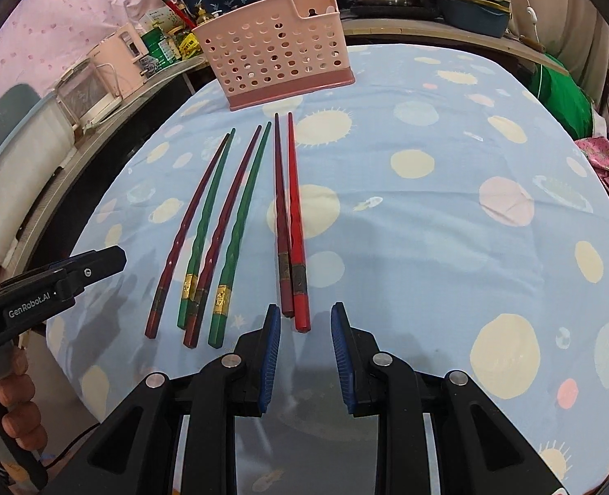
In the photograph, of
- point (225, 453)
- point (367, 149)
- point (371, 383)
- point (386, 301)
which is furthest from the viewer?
point (367, 149)

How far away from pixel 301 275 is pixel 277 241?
1.33 inches

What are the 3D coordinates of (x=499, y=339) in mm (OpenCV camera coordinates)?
(102, 48, 97)

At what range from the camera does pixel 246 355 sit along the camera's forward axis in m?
0.082

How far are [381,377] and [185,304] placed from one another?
0.136 meters

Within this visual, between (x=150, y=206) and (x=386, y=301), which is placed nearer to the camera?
(x=386, y=301)

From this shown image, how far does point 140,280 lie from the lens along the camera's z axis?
186 mm

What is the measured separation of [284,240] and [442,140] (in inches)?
6.26

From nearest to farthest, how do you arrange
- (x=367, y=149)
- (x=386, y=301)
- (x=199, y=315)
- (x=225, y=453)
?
1. (x=225, y=453)
2. (x=386, y=301)
3. (x=199, y=315)
4. (x=367, y=149)

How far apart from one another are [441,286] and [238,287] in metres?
0.121

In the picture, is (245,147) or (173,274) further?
(245,147)

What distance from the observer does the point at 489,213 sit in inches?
5.31

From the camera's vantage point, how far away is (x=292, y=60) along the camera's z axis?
257mm

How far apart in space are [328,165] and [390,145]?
0.056 metres

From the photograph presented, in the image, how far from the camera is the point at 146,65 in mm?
589

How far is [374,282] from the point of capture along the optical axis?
136mm

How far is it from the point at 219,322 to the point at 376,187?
5.45 inches

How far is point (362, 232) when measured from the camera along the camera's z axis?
0.509 ft

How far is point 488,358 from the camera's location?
95 millimetres

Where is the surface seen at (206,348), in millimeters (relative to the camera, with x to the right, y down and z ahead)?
(-60, 62, 139)

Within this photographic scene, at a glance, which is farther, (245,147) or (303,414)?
(245,147)

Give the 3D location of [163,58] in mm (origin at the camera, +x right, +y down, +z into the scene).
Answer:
(-501, -676, 607)

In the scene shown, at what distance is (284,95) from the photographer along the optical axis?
0.298 m
